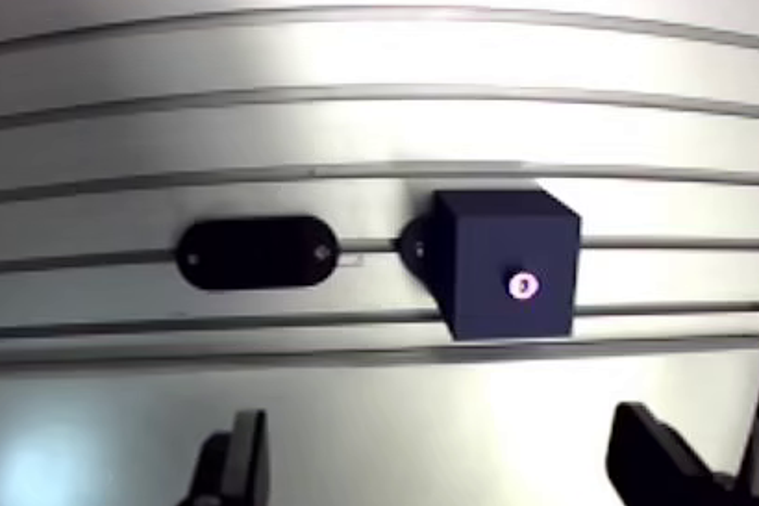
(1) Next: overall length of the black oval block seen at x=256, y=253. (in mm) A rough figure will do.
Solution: 105
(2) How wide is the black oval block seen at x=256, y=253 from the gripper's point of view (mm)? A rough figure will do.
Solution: 45
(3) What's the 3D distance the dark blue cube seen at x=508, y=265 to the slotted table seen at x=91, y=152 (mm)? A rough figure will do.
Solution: 267
